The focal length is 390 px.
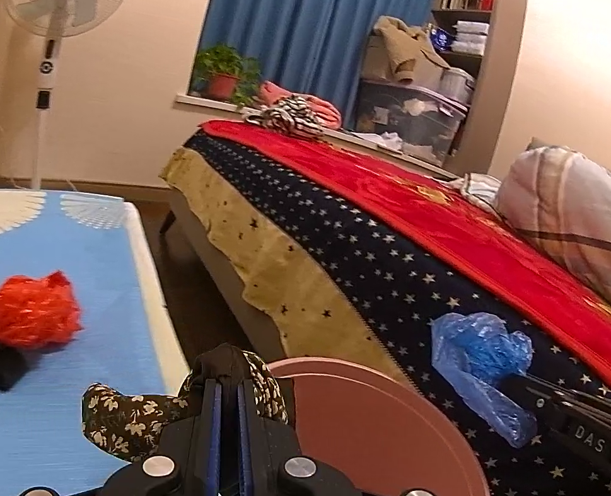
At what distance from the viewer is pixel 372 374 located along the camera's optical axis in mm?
387

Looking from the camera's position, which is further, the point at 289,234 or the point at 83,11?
the point at 83,11

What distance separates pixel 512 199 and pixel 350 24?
6.750ft

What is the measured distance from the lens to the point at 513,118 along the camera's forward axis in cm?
253.7

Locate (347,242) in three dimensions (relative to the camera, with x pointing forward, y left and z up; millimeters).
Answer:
(510, -56, 7)

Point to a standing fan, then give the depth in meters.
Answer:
(53,8), 0.905 meters

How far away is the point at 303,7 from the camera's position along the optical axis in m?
2.199

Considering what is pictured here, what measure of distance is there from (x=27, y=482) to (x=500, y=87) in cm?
312.4

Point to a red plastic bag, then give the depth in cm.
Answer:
(15, 309), 19.6 cm

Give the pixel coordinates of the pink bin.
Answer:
(388, 438)

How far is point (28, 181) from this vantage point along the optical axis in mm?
1266

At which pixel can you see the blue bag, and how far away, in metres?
(479, 363), 0.233 metres

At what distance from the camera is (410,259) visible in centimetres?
42.9

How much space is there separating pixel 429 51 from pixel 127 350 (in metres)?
2.806

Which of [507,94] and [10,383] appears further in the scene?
[507,94]

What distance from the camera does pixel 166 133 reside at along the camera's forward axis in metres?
1.577

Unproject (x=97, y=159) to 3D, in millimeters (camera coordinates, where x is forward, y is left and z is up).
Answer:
(1443, 854, 400)

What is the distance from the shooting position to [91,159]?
4.687 ft

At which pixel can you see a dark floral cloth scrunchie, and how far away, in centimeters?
(129, 415), 11.5 centimeters

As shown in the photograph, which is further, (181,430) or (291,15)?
(291,15)

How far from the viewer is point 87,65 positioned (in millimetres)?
1250

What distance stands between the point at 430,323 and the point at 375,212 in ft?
0.564
